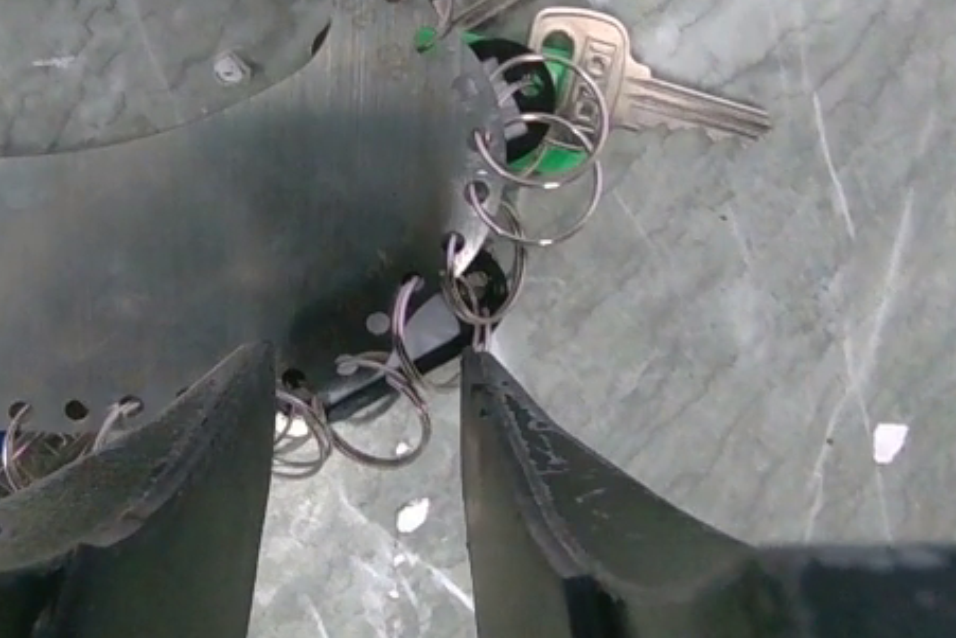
The approach-axis offset between the TCP and the key at [653, 104] is 5 cm.
The silver plate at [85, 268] is located 5 cm from the end effector's fingertips.
To grasp the key at [653, 104], the jaws have to slide right.
